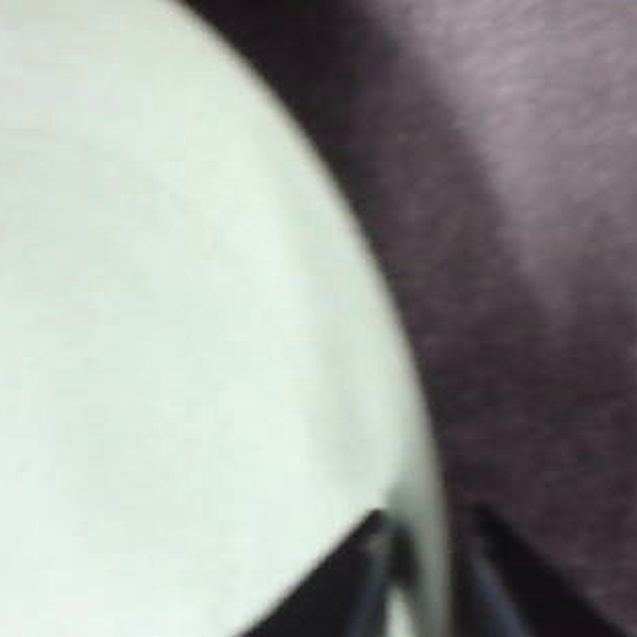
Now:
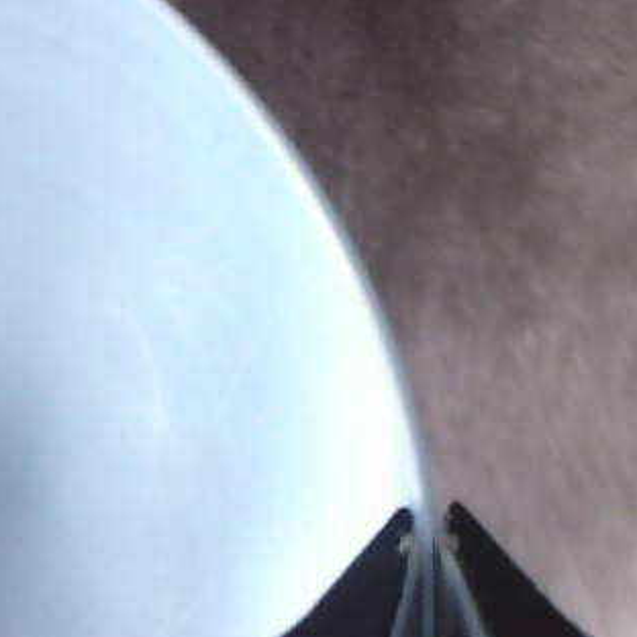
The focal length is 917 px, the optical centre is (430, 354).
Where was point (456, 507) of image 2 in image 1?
on the gripper
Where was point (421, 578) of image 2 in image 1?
on the gripper
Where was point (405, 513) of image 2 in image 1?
on the gripper
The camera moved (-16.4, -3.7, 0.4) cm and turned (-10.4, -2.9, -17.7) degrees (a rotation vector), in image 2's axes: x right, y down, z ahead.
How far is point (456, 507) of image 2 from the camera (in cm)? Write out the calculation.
Match in image 1: it moves with the camera, so can't triangulate
Depth by eye ≈ 12.9 cm
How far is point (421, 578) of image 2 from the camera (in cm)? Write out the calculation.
Match in image 1: it moves with the camera, so can't triangulate
Depth by eye ≈ 11.2 cm
